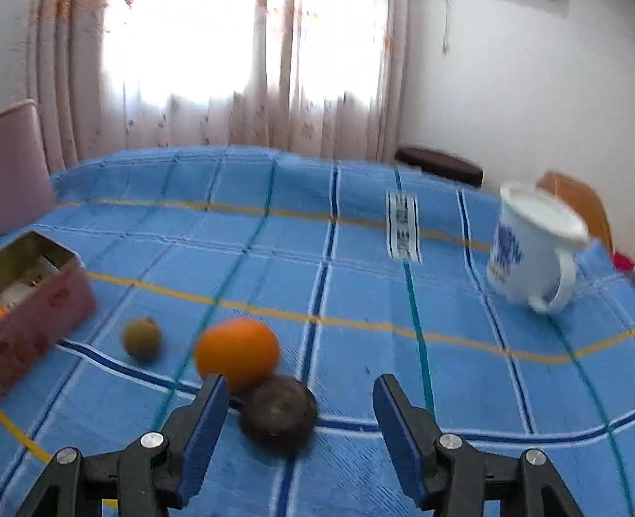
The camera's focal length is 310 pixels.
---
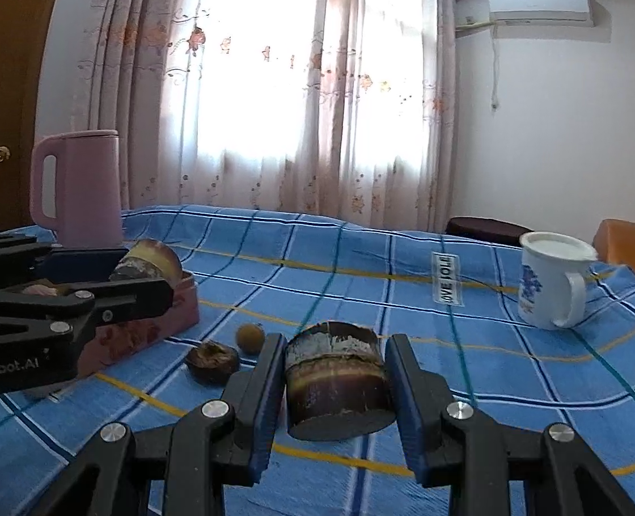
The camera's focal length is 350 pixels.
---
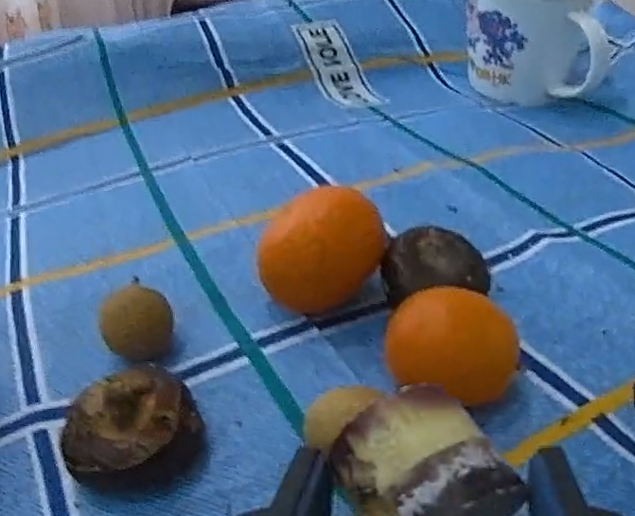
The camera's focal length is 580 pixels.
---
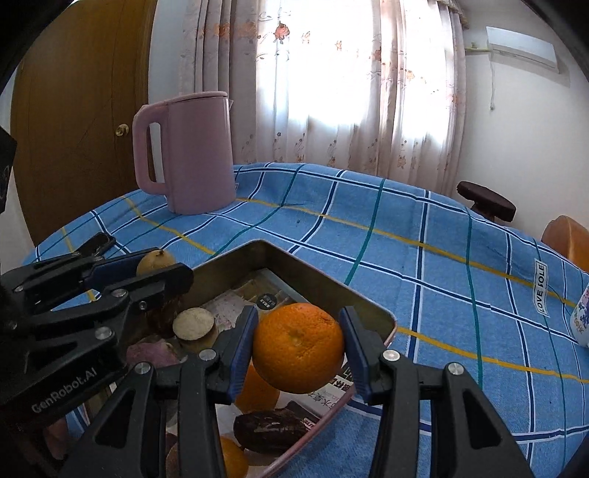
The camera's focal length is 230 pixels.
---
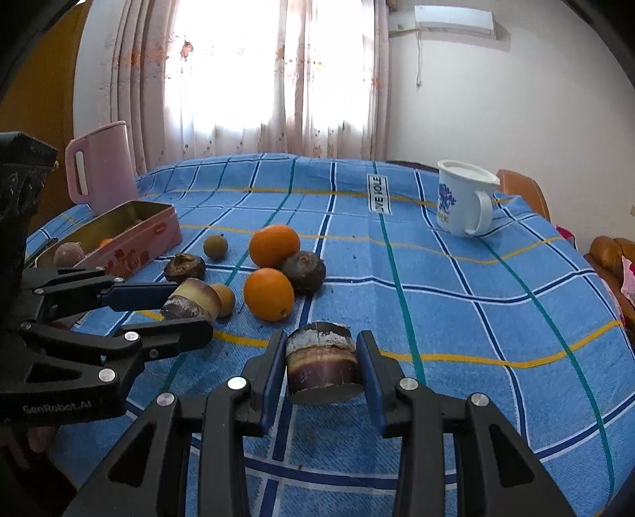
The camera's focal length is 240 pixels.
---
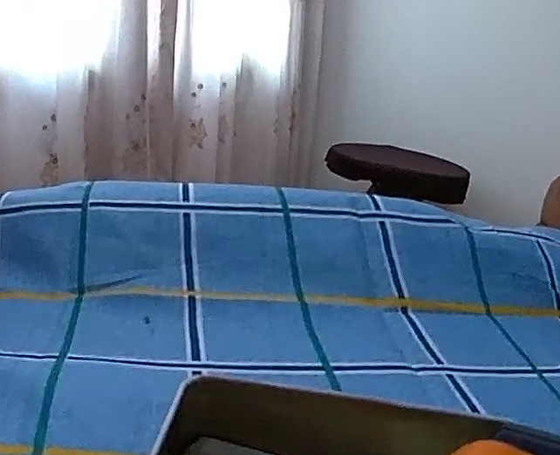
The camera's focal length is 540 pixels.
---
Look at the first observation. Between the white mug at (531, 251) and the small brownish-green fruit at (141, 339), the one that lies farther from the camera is the white mug.
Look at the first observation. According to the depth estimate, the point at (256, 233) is 31 centimeters from the camera.
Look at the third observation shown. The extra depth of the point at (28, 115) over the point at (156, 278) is 12 centimeters.
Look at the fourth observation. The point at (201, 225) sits 33 centimeters from the camera.
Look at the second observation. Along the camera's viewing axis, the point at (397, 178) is 213 centimeters out.
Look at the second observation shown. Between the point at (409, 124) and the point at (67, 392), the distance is 225 centimeters.
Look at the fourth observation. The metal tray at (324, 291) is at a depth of 18 centimeters.
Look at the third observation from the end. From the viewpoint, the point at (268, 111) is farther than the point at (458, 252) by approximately 61 centimeters.
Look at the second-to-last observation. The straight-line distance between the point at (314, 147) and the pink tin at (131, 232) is 166 centimeters.
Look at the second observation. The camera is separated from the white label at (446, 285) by 44 centimeters.
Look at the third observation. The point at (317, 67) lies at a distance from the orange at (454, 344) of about 30 centimeters.
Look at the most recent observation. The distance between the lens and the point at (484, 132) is 238 centimeters.
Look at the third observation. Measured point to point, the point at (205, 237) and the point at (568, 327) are 15 centimeters apart.
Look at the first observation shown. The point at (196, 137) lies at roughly 117 centimeters from the camera.
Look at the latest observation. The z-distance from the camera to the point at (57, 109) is 115 centimeters.
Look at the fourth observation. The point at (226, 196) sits 39 centimeters from the camera.
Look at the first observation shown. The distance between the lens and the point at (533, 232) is 22 centimeters.
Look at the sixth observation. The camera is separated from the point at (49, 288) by 35 centimeters.
